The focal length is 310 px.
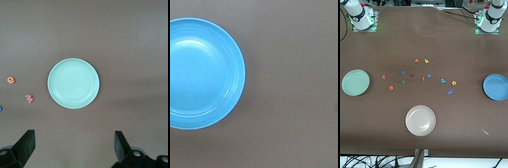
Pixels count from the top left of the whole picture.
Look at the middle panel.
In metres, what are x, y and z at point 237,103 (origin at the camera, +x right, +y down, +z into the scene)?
(-0.031, 0.036, 0.577)

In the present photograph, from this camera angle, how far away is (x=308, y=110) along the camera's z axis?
24.00 inches

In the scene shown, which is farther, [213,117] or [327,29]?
[327,29]

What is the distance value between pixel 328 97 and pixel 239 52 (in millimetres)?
197

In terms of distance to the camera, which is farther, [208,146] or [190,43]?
[208,146]

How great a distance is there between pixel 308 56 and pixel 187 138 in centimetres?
26.9

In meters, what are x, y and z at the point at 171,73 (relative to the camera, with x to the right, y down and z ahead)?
(-0.145, -0.019, 0.531)

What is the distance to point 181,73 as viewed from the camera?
1.756ft

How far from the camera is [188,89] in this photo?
54.2cm

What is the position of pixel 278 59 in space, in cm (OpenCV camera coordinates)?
(4.3, -4.5, 57.9)

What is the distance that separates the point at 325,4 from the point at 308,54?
0.091 meters

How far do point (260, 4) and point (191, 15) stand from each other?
12.4 centimetres

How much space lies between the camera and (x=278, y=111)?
0.597 metres

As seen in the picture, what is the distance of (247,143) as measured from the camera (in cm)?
59.5

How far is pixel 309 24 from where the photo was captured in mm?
580

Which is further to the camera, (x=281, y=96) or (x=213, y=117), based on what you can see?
(x=281, y=96)

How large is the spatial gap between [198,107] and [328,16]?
0.929 ft

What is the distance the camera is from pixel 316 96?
0.608 metres

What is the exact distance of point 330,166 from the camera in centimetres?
64.1

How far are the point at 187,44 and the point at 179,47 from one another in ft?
0.048

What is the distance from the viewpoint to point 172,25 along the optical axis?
1.671 ft
